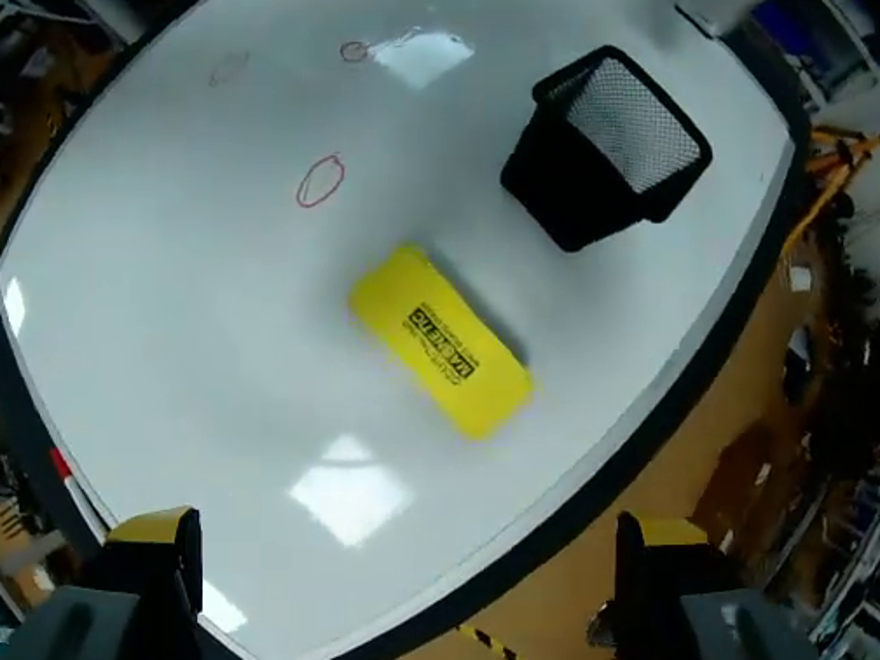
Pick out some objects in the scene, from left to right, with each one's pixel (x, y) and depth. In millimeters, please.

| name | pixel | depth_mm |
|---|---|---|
| yellow whiteboard eraser | [405, 302] | 199 |
| black mesh pen holder | [603, 151] | 124 |

